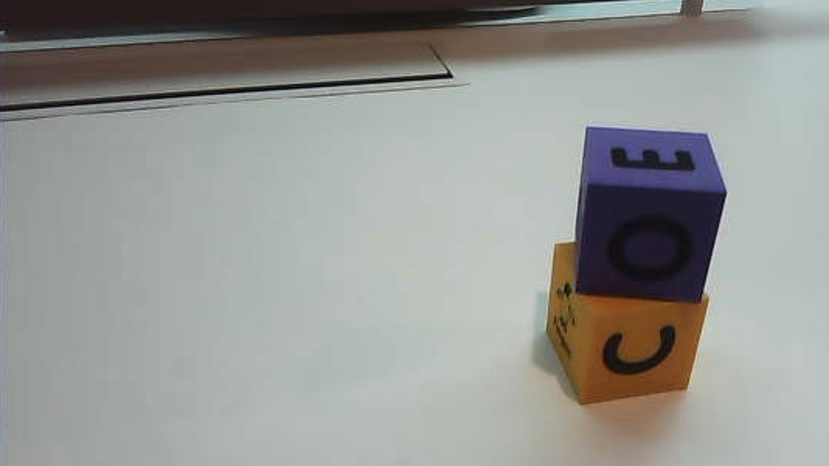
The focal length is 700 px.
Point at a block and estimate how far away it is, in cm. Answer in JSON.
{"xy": [651, 205], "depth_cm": 25.8}
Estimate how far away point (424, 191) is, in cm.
45.3
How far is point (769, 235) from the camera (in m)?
0.423
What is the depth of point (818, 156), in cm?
51.9
